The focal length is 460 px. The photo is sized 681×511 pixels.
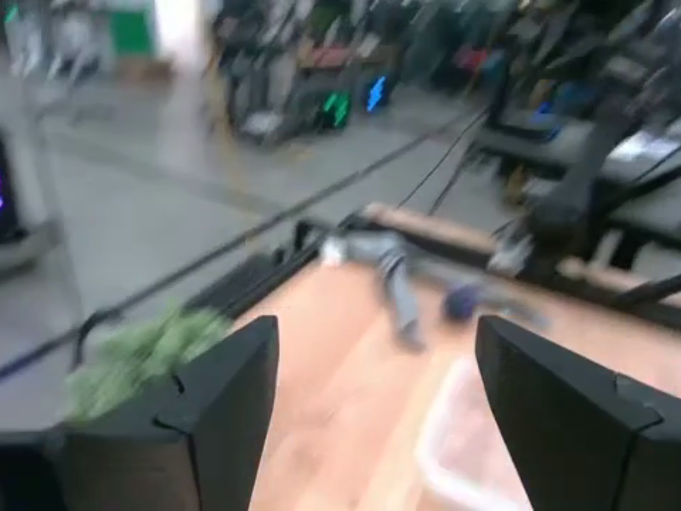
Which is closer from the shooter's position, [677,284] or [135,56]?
[677,284]

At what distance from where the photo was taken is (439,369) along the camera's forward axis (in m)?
0.574

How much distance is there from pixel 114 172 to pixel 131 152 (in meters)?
0.525

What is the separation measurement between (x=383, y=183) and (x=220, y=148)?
163.6 cm

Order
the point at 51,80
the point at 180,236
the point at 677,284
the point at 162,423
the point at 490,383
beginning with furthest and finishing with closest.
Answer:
the point at 51,80 > the point at 180,236 > the point at 677,284 > the point at 490,383 > the point at 162,423

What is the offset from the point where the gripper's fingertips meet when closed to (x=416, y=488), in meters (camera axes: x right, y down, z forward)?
(0.060, 0.195, 0.310)

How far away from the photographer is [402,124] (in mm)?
5515

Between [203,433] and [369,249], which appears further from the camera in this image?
[369,249]

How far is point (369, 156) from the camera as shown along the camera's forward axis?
469.3 centimetres

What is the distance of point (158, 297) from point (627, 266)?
75.21 inches

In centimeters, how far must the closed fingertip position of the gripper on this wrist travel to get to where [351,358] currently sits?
47.8

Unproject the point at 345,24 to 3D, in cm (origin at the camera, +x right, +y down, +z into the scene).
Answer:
(5.2, -243.1, 484.3)

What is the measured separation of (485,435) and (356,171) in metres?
3.845

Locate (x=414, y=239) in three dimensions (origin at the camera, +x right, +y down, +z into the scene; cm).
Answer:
(14.5, -3.2, 89.5)

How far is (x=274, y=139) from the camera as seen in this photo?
14.778ft

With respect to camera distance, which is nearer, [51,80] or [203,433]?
[203,433]

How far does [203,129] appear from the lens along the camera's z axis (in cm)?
476.9

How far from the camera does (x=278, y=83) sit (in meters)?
4.637

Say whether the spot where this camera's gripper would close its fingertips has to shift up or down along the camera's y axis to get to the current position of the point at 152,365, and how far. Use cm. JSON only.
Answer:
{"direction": "down", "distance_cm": 6.2}

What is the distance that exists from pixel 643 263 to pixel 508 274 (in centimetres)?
43.2

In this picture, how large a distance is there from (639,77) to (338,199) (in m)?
3.009

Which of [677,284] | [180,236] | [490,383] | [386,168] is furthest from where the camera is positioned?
[386,168]

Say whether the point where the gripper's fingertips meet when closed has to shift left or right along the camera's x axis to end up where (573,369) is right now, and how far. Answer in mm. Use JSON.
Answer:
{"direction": "right", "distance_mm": 29}

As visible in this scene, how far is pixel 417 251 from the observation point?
864mm

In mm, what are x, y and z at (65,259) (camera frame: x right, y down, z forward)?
(-1445, 19, 2397)

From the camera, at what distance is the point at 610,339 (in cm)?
67.9

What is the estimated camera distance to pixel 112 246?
100.91 inches
